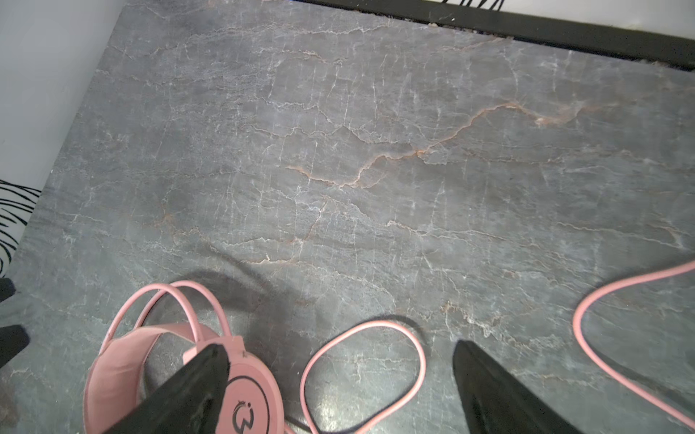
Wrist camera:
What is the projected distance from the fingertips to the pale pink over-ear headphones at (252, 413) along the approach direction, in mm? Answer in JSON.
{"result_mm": 45}
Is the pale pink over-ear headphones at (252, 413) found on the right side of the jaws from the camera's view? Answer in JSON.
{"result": false}
